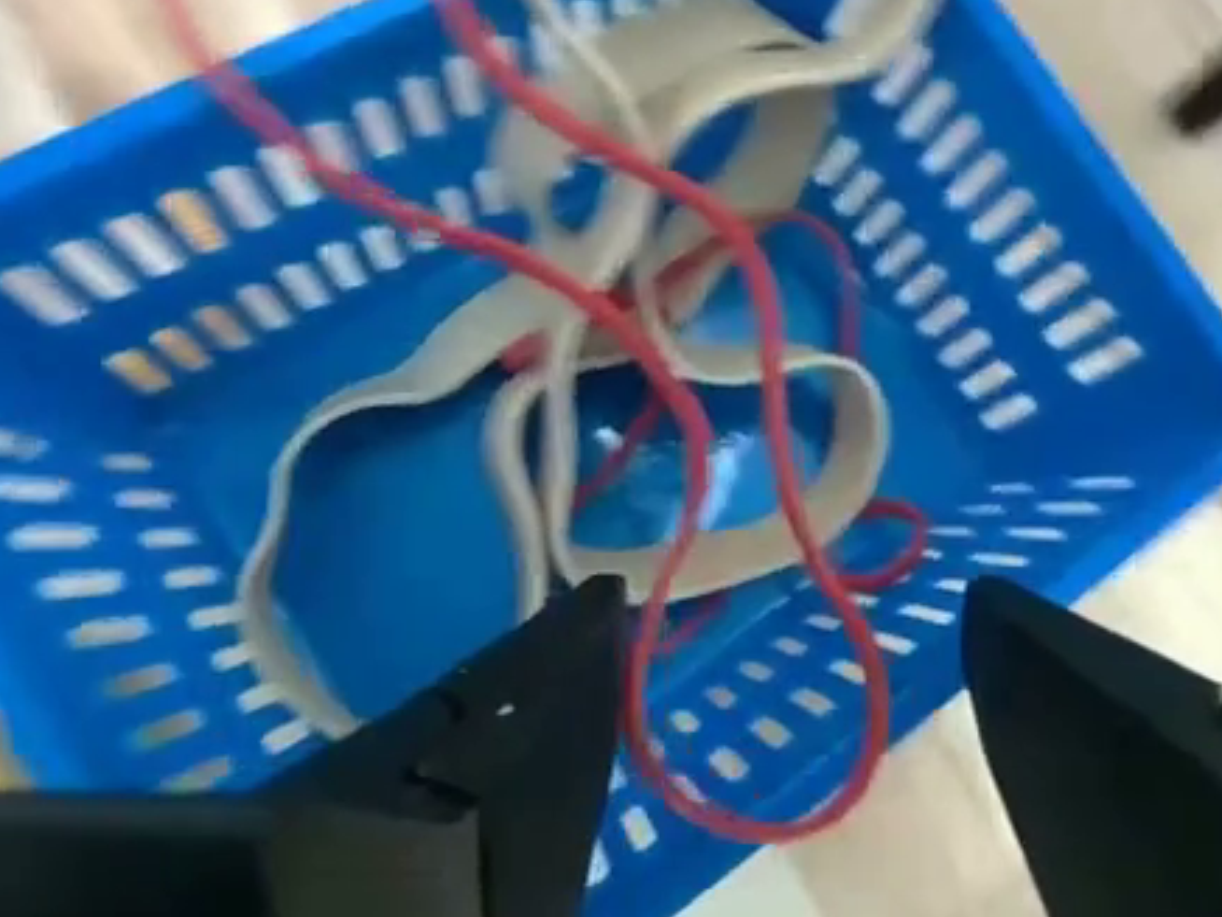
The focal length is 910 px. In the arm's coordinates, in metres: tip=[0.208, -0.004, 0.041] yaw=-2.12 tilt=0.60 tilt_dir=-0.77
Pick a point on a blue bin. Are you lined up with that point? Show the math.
Blue bin: pixel (96, 315)
Spot straight below the gripper: (721, 630)
Error right in the image ≈ -0.096 m
Error up in the image ≈ 0.041 m
Image right, in the arm's axes = (cos(yaw), sin(yaw)) = (cos(-2.12), sin(-2.12)) = (-0.522, -0.853)
Image up, in the arm's axes = (-sin(yaw), cos(yaw)) = (0.853, -0.522)
Move = error right × image right + error up × image up = -0.096 × (-0.522, -0.853) + 0.041 × (0.853, -0.522) = (0.085, 0.060) m
Goal = tip + move = (0.208, -0.004) + (0.085, 0.060) = (0.293, 0.056) m
Distance to move = √(0.085² + 0.060²) = 0.104 m
Lined up (within 0.02 m)? 0.104 ≥ 0.02, so no
